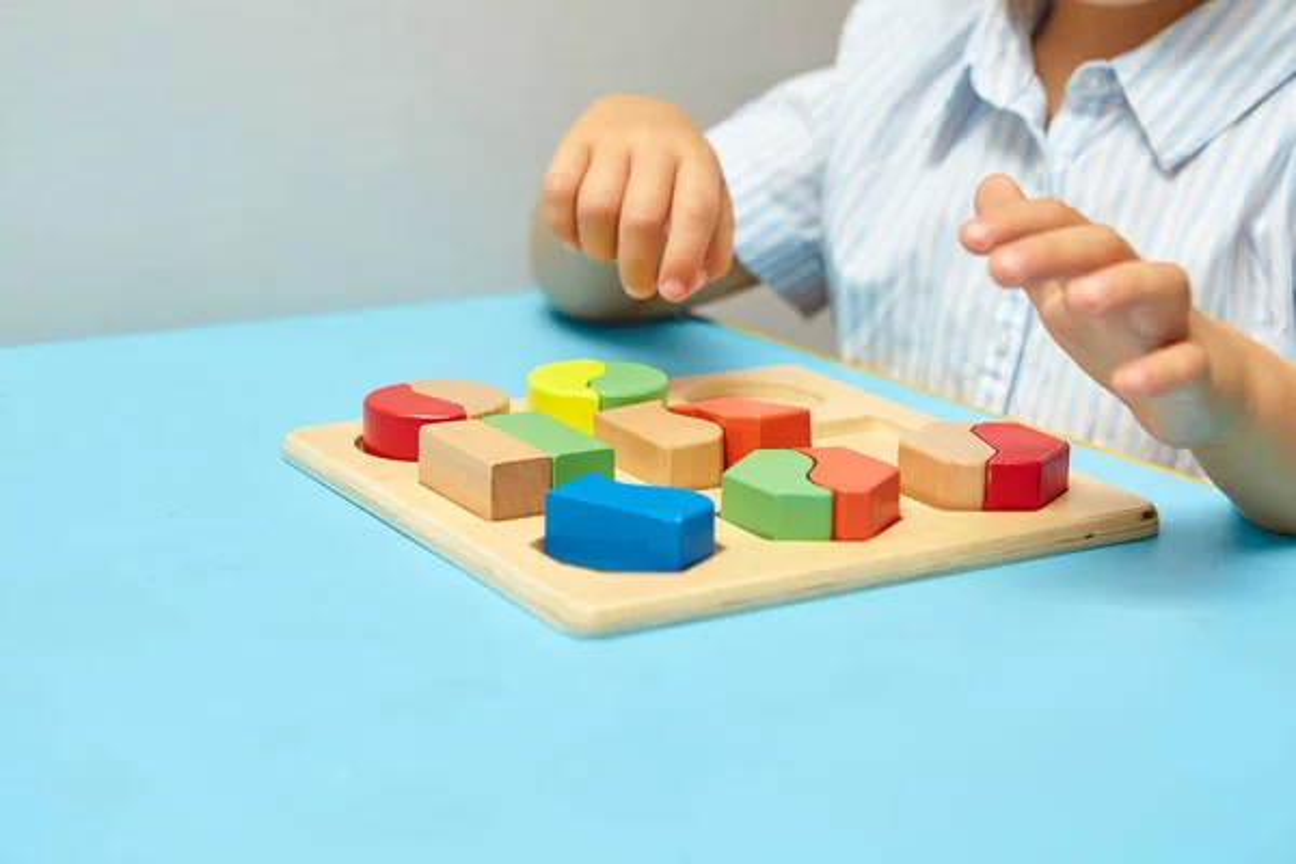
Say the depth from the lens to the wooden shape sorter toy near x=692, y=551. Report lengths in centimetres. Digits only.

72.1

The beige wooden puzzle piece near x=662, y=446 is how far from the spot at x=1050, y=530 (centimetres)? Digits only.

12.8

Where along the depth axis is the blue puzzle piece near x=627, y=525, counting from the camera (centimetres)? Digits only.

71.5

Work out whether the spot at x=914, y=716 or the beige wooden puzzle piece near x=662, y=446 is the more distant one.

beige wooden puzzle piece near x=662, y=446

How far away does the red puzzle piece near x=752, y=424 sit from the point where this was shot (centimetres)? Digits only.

81.2

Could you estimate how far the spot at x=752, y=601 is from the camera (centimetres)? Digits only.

71.3

